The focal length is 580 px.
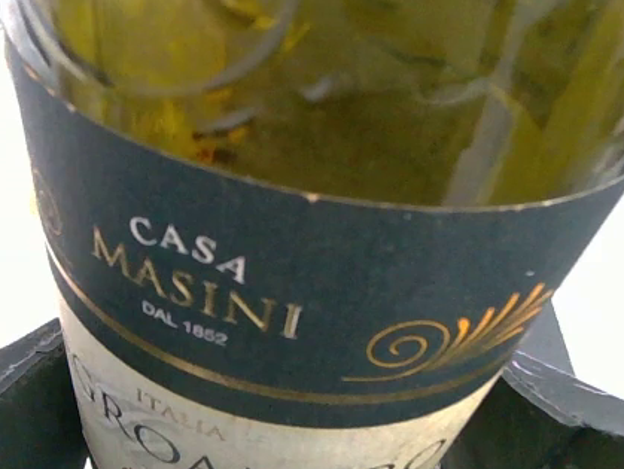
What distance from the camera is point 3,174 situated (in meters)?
0.442

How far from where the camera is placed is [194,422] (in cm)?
7.7

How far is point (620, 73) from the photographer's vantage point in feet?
0.189

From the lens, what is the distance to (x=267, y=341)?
6.8 centimetres

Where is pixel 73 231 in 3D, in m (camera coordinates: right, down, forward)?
(-0.030, 0.000, 0.072)

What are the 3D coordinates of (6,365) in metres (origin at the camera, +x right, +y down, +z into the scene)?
(-0.053, 0.023, 0.096)

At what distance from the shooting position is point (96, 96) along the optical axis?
61 mm

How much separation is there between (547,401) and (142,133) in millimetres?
69

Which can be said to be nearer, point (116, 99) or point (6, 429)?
point (116, 99)

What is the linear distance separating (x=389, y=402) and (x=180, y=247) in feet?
0.110

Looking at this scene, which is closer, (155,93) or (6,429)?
(155,93)

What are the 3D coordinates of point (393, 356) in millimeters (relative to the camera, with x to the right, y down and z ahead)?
(10, 15, 70)

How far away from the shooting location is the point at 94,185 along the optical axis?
6.5cm

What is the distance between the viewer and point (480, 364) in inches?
3.01

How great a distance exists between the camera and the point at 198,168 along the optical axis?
60mm

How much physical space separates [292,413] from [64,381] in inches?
2.37

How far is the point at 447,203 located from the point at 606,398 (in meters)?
0.052

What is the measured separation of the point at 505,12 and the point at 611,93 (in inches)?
0.58

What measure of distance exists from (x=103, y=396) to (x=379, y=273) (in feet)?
0.157

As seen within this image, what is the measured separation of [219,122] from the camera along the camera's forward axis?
0.189 feet
